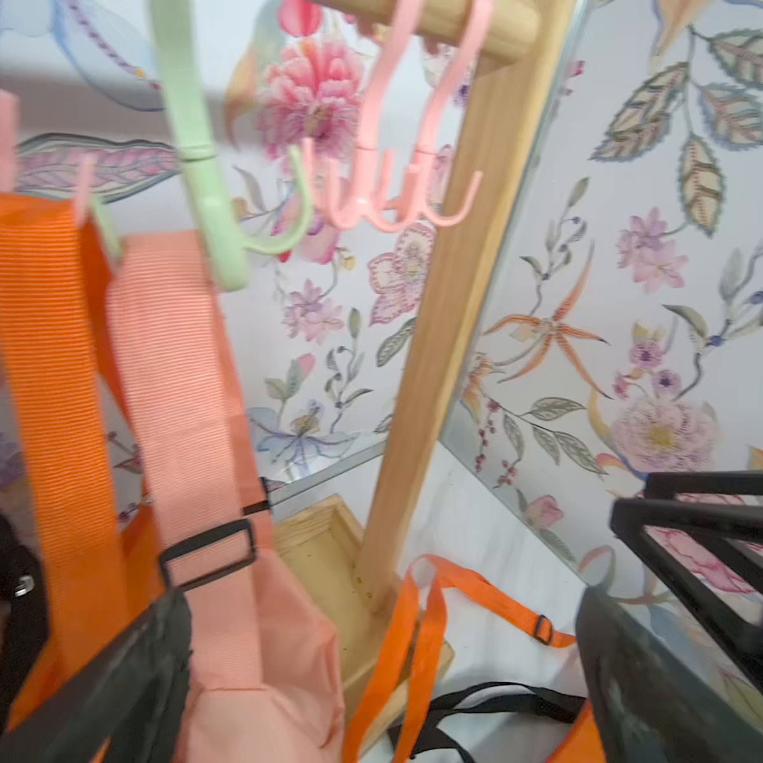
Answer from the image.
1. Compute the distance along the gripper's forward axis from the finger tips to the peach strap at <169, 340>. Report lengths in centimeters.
9.6
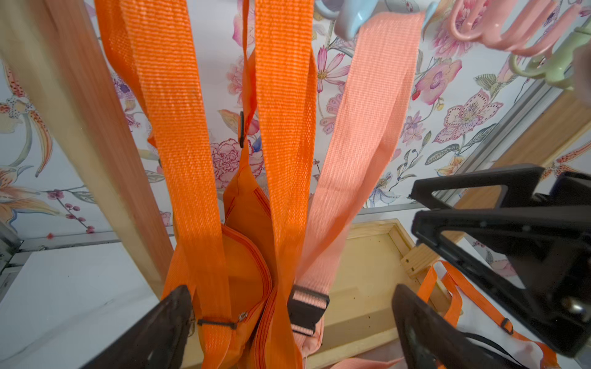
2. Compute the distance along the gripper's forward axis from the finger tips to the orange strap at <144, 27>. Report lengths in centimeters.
3.1
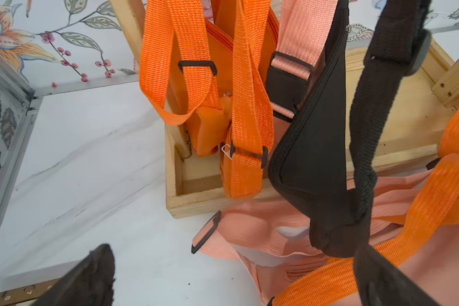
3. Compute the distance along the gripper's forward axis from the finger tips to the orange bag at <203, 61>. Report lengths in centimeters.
12.3
